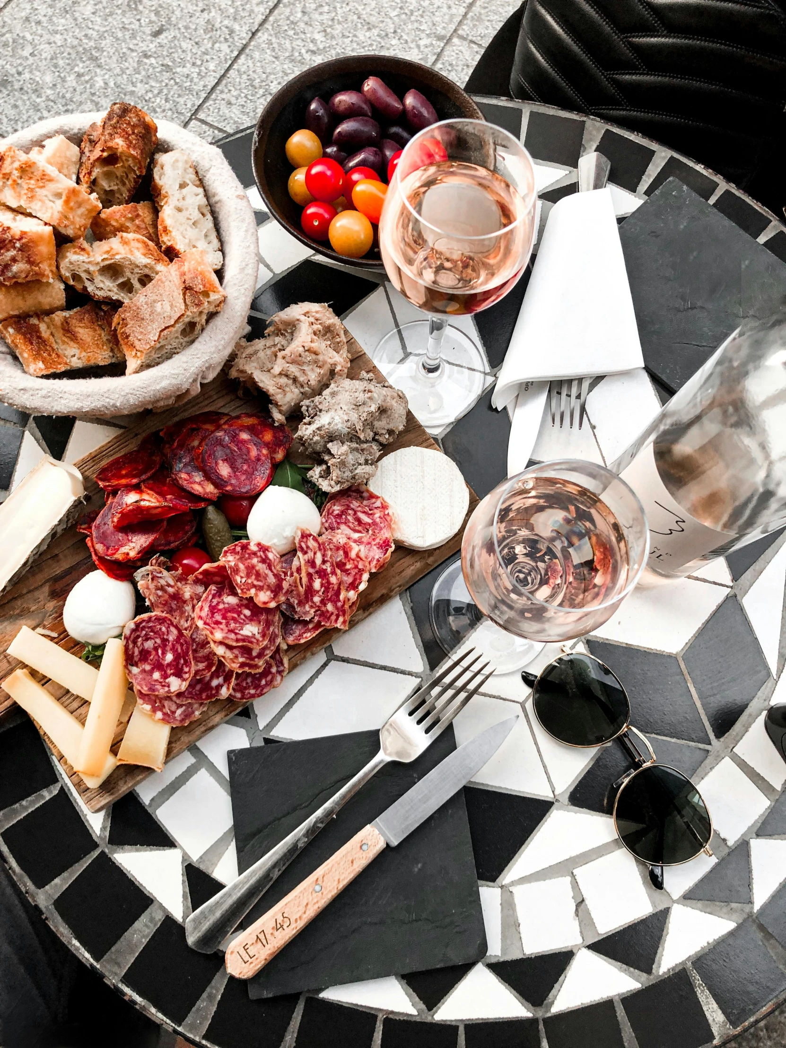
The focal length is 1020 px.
**Question:** Depth estimate for the dark ceramic bowl located at 327,86, please. Answer in centimetres.
**Answer:** 61.2 centimetres

**Question:** From the camera, how far is the wine glass located at 452,256 (centimetres)?
**Answer:** 51.7 centimetres

**Question:** Say the depth of the knife located at 360,853. Answer in centimetres.
**Answer:** 52.8 centimetres

**Question:** Distance, the black slate plate located at 387,893 to the fork located at 393,746 (centimetres)?
**Answer:** 7.5 centimetres

**Question:** Quick one: depth of the black slate plate located at 387,893 (centimetres)?
**Answer:** 53.1 centimetres

**Question:** How far is the fork located at 393,746 from where the picture was taken (centimetres)?
**Answer:** 54.2 centimetres

**Question:** please estimate depth for the round sunglasses located at 642,788
Answer in centimetres.
**Answer:** 54.9 centimetres

